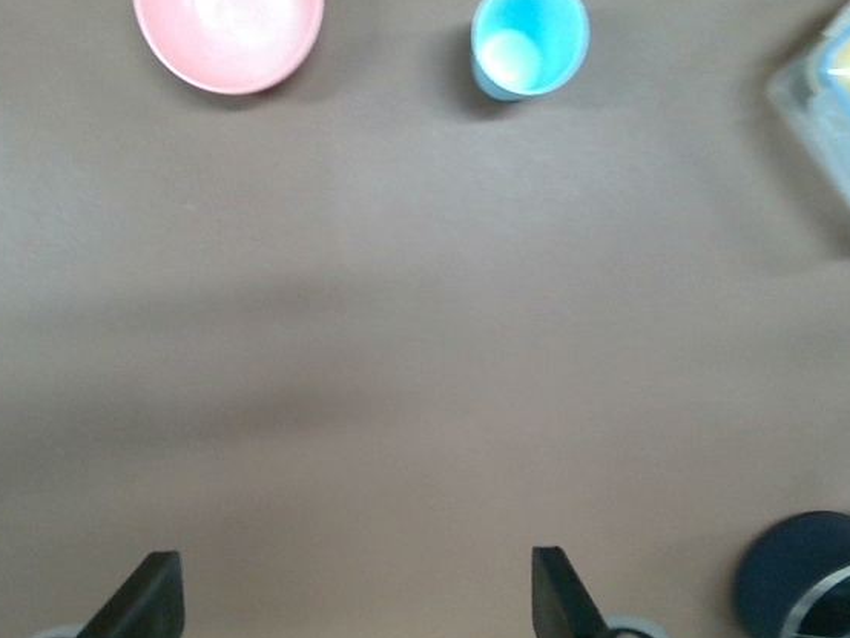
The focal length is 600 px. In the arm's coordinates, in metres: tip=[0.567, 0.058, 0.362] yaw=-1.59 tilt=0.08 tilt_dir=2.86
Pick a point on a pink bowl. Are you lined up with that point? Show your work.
Pink bowl: pixel (229, 22)
Where the gripper would land: (391, 327)
Error right in the image ~ -0.124 m
Error up in the image ~ 0.248 m
Image right, in the arm's axes = (cos(yaw), sin(yaw)) = (cos(-1.59), sin(-1.59)) = (-0.019, -1.000)
Image up, in the arm's axes = (-sin(yaw), cos(yaw)) = (1.000, -0.019)
Move = error right * image right + error up * image up = -0.124 * (-0.019, -1.000) + 0.248 * (1.000, -0.019) = (0.250, 0.119) m
Target = tip + move = (0.567, 0.058) + (0.250, 0.119) = (0.817, 0.177) m
Length of the move = sqrt(0.250**2 + 0.119**2) = 0.277 m
Lined up (within 0.02 m)? 0.277 >= 0.02, so no
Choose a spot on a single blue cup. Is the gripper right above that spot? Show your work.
Single blue cup: pixel (530, 36)
Where the gripper would land: (391, 327)
Error right in the image ~ 0.112 m
Error up in the image ~ 0.234 m
Image right, in the arm's axes = (cos(yaw), sin(yaw)) = (cos(-1.59), sin(-1.59)) = (-0.019, -1.000)
Image up, in the arm's axes = (-sin(yaw), cos(yaw)) = (1.000, -0.019)
Move = error right * image right + error up * image up = 0.112 * (-0.019, -1.000) + 0.234 * (1.000, -0.019) = (0.232, -0.116) m
Target = tip + move = (0.567, 0.058) + (0.232, -0.116) = (0.799, -0.058) m
Length of the move = sqrt(0.232**2 + (-0.116)**2) = 0.259 m
Lined up (within 0.02 m)? 0.259 >= 0.02, so no
